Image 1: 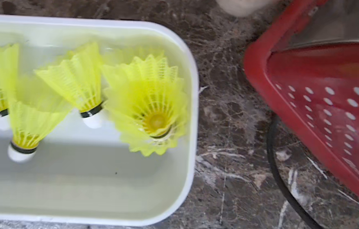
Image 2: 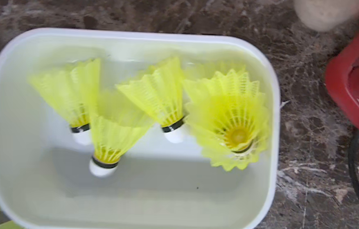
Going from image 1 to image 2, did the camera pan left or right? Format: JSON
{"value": "left"}

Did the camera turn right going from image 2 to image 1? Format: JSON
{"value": "yes"}

